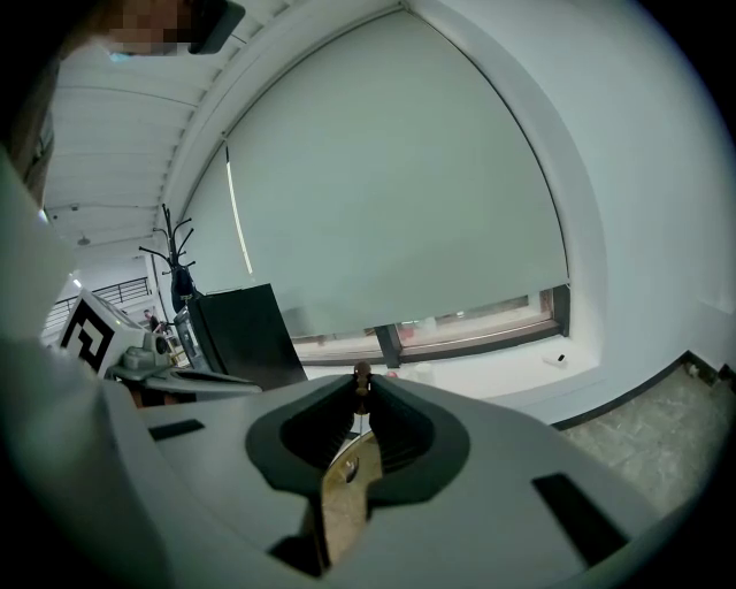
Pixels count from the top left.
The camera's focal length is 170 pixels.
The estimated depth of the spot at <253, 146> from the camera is 88.7 cm.
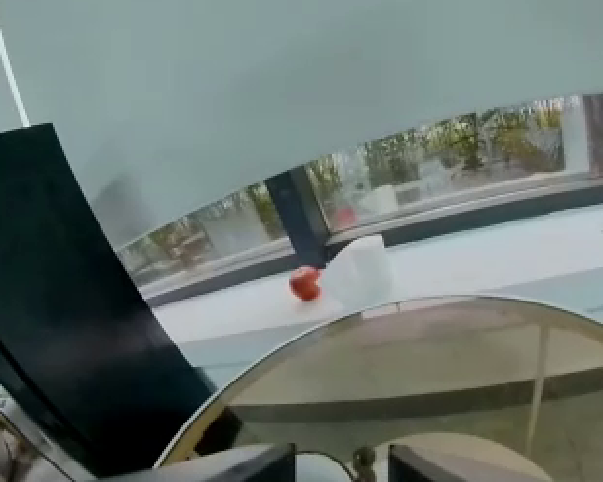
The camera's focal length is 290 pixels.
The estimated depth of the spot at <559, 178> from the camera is 67.4 cm.
